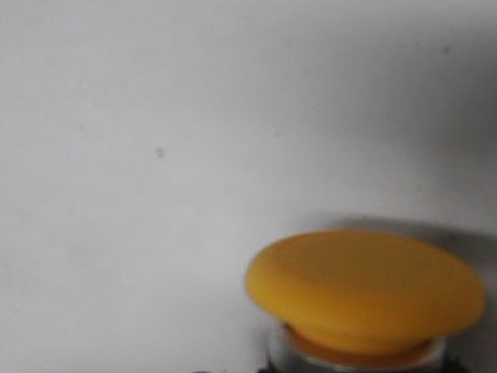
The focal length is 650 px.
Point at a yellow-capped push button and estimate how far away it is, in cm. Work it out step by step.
Pixel: (360, 291)
Edges: (249, 292), (483, 292)
Apparent size = 483 - 249 = 234 px
Physical size ≈ 3.8 cm
Depth = focal length * physical size / apparent size = 650 * 3.8 / 234 = 10.6 cm
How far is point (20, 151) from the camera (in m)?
0.15
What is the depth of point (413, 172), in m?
0.13
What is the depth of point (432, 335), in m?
0.10
